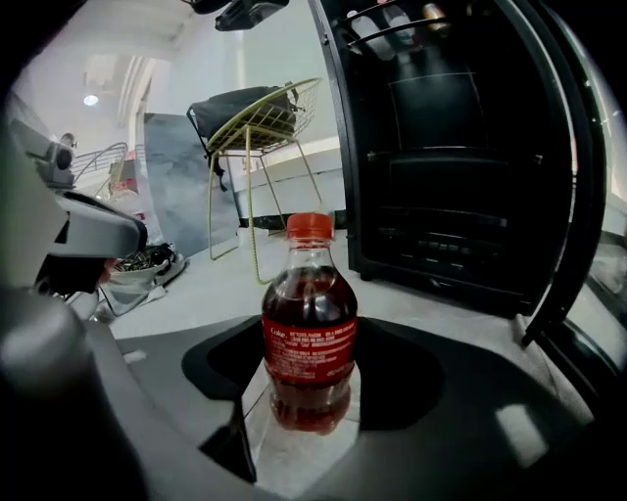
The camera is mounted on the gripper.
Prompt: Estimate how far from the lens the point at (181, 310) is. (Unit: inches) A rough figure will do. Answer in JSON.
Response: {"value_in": 12}

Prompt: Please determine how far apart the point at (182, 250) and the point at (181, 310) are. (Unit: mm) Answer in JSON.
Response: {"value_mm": 498}

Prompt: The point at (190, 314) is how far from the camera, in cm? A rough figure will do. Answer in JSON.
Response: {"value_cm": 28}

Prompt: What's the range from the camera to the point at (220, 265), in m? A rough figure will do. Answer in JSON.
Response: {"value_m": 0.52}

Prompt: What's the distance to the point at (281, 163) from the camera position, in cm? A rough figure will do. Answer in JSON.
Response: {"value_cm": 74}

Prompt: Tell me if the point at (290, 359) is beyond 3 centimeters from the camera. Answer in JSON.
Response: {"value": true}

